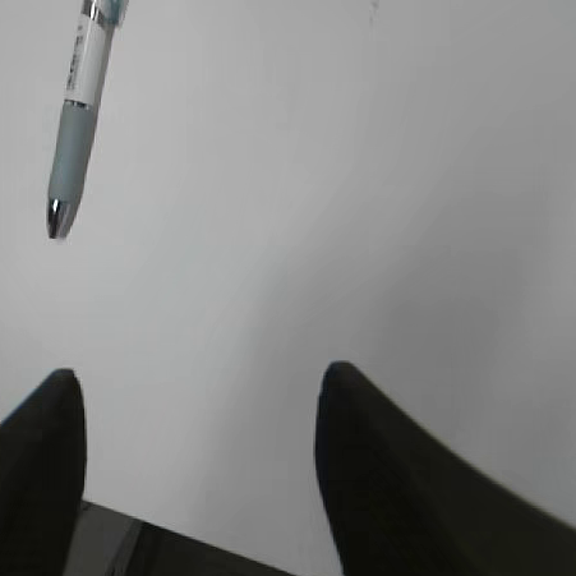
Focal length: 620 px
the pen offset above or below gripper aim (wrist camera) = 2.0 cm up.
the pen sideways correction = 4.9 cm left.
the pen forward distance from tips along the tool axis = 14.8 cm.
